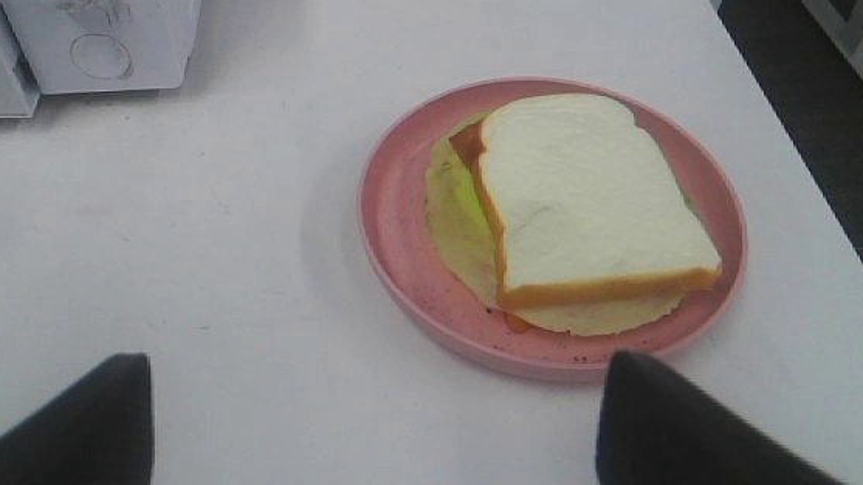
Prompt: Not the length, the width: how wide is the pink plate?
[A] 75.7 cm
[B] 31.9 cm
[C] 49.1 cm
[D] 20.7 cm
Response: [D]

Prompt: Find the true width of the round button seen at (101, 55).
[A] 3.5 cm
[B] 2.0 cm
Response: [A]

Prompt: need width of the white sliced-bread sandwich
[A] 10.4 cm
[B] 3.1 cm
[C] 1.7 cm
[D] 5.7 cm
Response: [A]

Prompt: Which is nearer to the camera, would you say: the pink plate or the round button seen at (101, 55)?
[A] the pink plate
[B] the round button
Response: [A]

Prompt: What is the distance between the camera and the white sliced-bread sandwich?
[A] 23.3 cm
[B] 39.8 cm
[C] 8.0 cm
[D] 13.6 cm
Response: [B]

